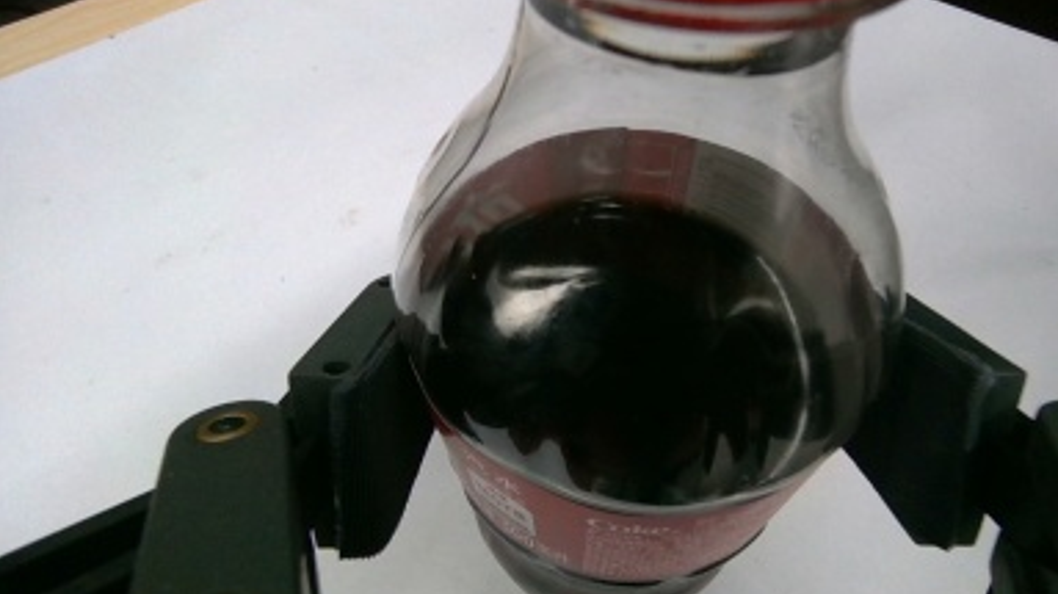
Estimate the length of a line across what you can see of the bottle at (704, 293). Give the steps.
True size: about 6.9 cm
Edge pixels: (396, 271), (900, 308)
Size in the image = sqrt((900 - 396)^2 + (308 - 271)^2) = 505 px
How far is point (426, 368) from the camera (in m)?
0.080
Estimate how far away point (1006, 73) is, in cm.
35.4
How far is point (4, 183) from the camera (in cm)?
27.4
